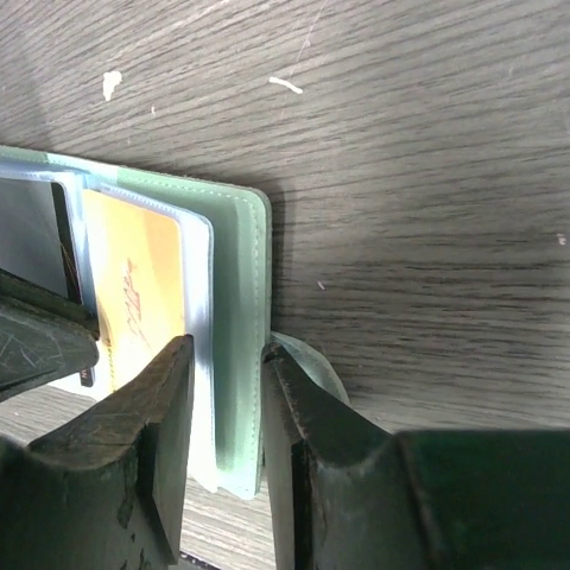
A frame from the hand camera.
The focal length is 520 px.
Determine how far the end effector tips are from the yellow card. (Unit: centimetres) 4.4 centimetres.
